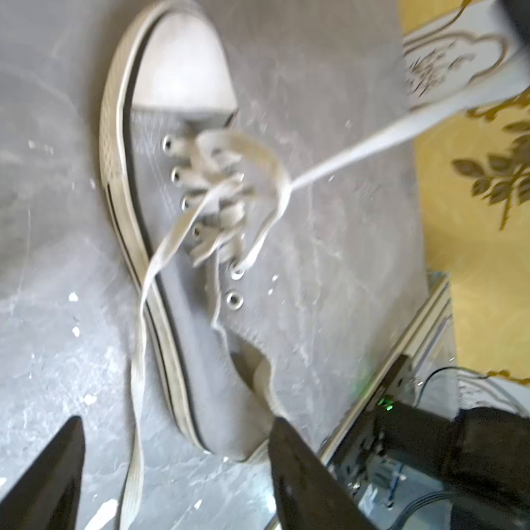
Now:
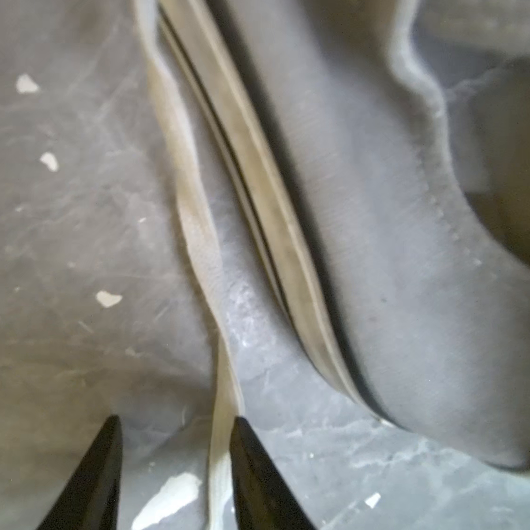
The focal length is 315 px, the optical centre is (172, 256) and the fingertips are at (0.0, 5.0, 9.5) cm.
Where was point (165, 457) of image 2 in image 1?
[102, 490]
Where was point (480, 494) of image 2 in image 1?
[242, 493]
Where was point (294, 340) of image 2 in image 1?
[171, 416]
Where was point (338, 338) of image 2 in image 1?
[191, 414]
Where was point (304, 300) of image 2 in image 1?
[179, 398]
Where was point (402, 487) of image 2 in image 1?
[210, 494]
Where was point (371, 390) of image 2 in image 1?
[201, 436]
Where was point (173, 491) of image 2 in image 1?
[103, 512]
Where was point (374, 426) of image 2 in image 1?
[200, 460]
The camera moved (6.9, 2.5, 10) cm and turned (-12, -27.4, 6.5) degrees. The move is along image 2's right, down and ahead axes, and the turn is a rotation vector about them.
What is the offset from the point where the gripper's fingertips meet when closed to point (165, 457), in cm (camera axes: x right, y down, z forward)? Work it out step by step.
Match in image 1: (102, 490)
Lens distortion: small
Corrected for the turn = (102, 490) rotated by (12, 27.4, -6.5) degrees = (277, 402)
Disparity in x = 277 - 165 = 112 px
Pixels from centre = 277 - 172 = 105 px
Depth = (focal length · move right - pixels from centre · move ahead) / disparity = (315 · 6.9 - 105 · 10) / 112 = (2173.5 - 1050) / 112 = 1123.5 / 112 = 10.0 cm
Right of the camera ≈ -0.2 cm
Down from the camera ≈ 6.0 cm
Offset = (right, down, depth) - fingertips = (-0.2, 6.0, 10.0) - (0.0, 5.0, 9.5) = (-0.2, 1.0, 0.5) cm
Is that point where the fingertips would close? maybe
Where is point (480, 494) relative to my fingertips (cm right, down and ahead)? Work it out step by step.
Match in image 1: (242, 493)
Lens distortion: small, but non-square pixels can throw off triangulation
Depth by eye ≈ 12.8 cm
Right of the camera ≈ 12.5 cm
Down from the camera ≈ 9.1 cm
Offset = (right, down, depth) - fingertips = (12.5, 9.1, 12.8) - (0.0, 5.0, 9.5) = (12.5, 4.1, 3.3) cm
Is that point where the fingertips would close? no
